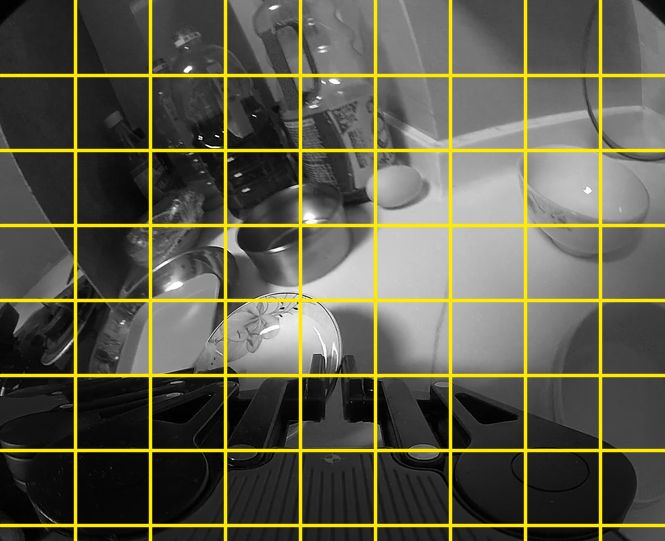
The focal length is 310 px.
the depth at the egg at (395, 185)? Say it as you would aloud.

Thirty-one centimetres

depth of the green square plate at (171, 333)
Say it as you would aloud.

Thirty-one centimetres

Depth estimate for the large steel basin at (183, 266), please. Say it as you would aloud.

Thirty-five centimetres

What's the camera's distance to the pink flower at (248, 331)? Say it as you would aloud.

Nineteen centimetres

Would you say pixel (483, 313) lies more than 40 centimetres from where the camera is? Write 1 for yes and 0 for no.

0

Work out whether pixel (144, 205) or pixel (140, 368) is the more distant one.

Pixel (144, 205)

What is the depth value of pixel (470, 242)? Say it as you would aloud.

Twenty-six centimetres

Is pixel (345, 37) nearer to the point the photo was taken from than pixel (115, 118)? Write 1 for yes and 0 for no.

1

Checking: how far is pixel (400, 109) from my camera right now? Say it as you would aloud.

Thirty-four centimetres

